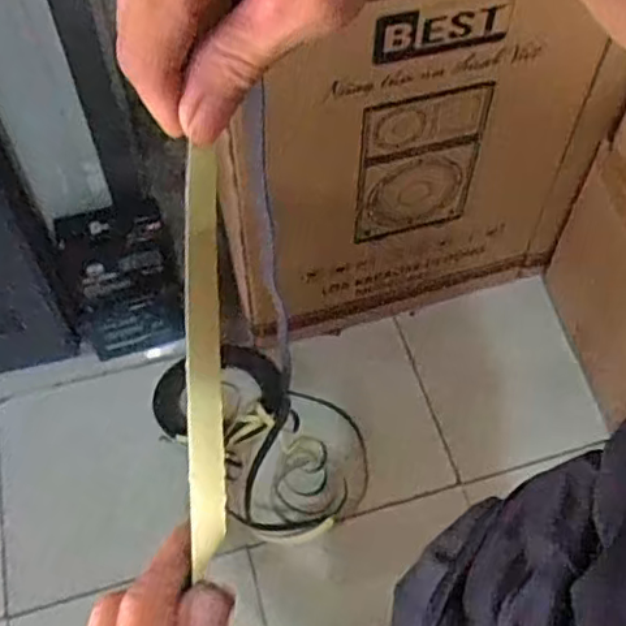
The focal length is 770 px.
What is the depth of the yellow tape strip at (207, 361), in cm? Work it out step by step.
Endpoints: (199, 146), (207, 565)
True size ≈ 14.7 cm
Size in the image = √((207 - 199)² + (565 - 146)²) = 419 px
Distance from the camera = focal length · true size / size in the image = 770 · 14.7 / 419 = 27.0 cm
